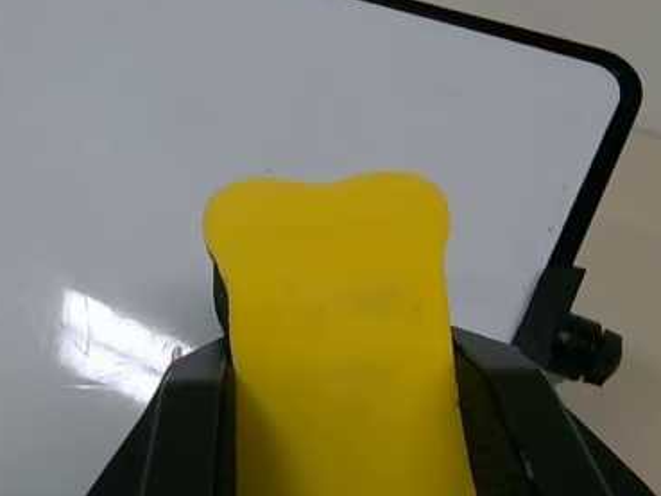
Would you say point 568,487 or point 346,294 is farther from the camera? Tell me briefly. Probably point 346,294.
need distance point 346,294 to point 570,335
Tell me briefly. Looks like 0.089 m.
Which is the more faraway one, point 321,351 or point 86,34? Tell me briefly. point 86,34
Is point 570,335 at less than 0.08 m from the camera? No.
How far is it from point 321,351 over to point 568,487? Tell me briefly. My estimate is 0.035 m.
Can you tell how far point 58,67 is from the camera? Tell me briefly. Around 0.220 m.
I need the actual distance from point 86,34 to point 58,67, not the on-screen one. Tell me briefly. 0.014 m
